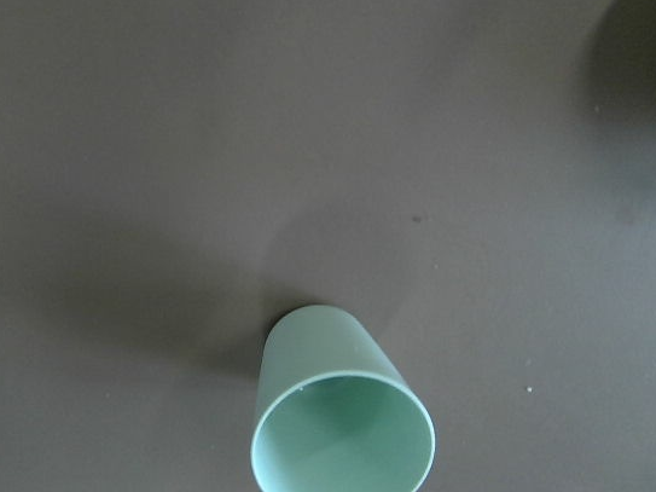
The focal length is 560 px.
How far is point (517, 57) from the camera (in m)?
0.27
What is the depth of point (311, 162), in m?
0.27
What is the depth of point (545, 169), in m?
0.28
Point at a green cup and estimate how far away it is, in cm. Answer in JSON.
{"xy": [338, 435], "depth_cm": 27.3}
